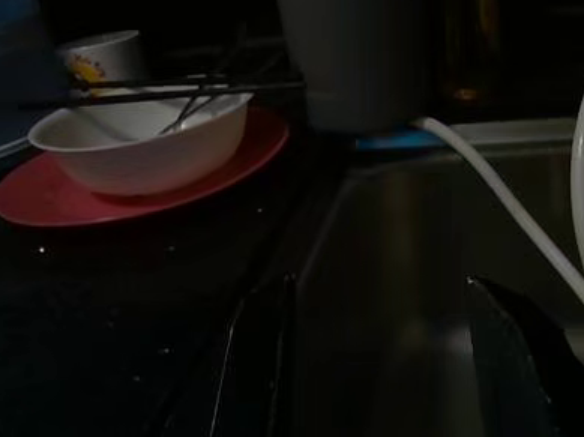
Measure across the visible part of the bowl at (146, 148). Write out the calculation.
Real span ~ 12.1 cm
Opposite edges: (53, 155), (240, 141)
Span in the image = sqrt((240 - 53)**2 + (155 - 141)**2) = 188 px
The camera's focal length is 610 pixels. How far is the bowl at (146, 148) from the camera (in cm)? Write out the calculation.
Distance = focal length * real span / span in the image = 610 * 12.1 / 188 = 39.3 cm
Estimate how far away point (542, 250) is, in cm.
48.1
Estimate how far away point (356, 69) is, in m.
0.461
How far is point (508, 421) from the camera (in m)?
0.086
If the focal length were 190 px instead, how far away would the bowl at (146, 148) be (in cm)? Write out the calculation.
Distance = focal length * real span / span in the image = 190 * 12.1 / 188 = 12.2 cm
